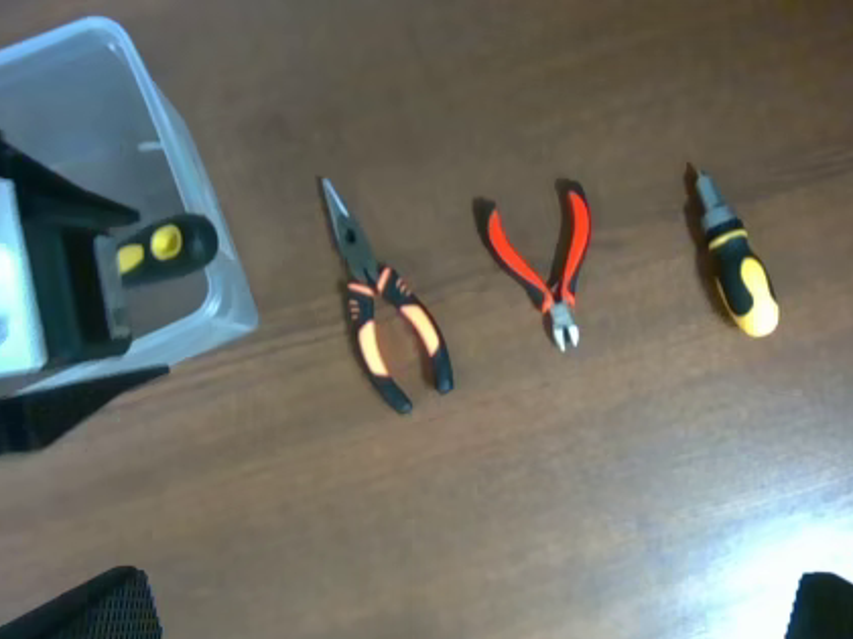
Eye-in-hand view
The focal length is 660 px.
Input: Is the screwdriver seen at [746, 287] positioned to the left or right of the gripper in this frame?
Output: right
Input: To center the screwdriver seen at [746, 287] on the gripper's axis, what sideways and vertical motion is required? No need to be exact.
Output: 17 centimeters to the right and 6 centimeters down
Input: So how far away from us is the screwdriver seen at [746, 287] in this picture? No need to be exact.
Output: around 42 centimeters
